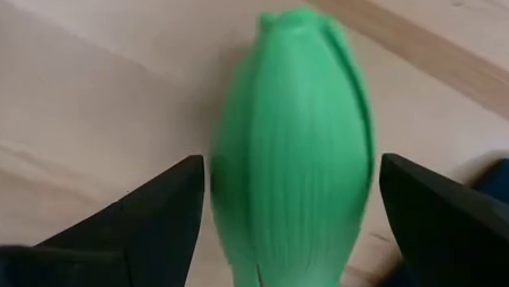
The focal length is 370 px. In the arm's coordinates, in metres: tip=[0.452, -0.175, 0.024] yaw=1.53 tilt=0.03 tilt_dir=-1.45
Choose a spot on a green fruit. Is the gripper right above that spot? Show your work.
Green fruit: at (291, 151)
Going straight down, the gripper lands at: (297, 169)
Offset right in the image ≈ -0.003 m
Offset up in the image ≈ 0.013 m
Image right, in the arm's axes = (cos(yaw), sin(yaw)) = (cos(1.53), sin(1.53)) = (0.041, 0.999)
Image up, in the arm's axes = (-sin(yaw), cos(yaw)) = (-0.999, 0.041)
Move = offset right · image right + offset up · image up = -0.003 · (0.041, 0.999) + 0.013 · (-0.999, 0.041) = (-0.013, -0.002) m
Target = tip + move = (0.452, -0.175) + (-0.013, -0.002) = (0.439, -0.177) m
Distance to move = √((-0.013)² + (-0.002)²) = 0.013 m
Lined up (within 0.02 m)? 0.013 < 0.02, so yes
